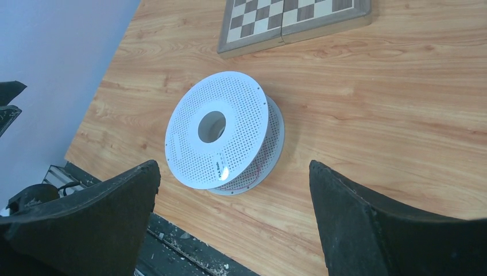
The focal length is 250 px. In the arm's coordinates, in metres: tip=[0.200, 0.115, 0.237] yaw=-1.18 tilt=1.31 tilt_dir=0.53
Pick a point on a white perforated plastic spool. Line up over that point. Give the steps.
White perforated plastic spool: at (256, 172)
Spot straight below the gripper: (318, 207)
Gap right in the image ≈ -0.076 m
Gap up in the image ≈ 0.051 m
Image right, in the arm's axes = (cos(yaw), sin(yaw)) = (cos(-1.18), sin(-1.18)) = (0.381, -0.925)
Image up, in the arm's axes = (-sin(yaw), cos(yaw)) = (0.925, 0.381)
Move = gap right * image right + gap up * image up = -0.076 * (0.381, -0.925) + 0.051 * (0.925, 0.381) = (0.018, 0.090) m
New position = tip + move = (0.200, 0.115) + (0.018, 0.090) = (0.218, 0.205) m
Distance to move = sqrt(0.018^2 + 0.090^2) = 0.092 m
Already lined up (within 0.02 m)? 0.092 >= 0.02, so no
